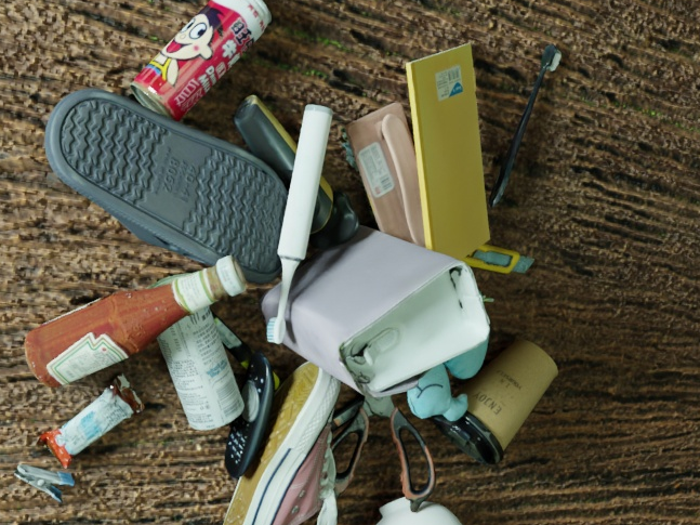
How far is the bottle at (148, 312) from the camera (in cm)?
88.5
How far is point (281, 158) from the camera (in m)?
0.923
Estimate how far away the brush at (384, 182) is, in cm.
97.8
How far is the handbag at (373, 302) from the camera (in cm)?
93.6
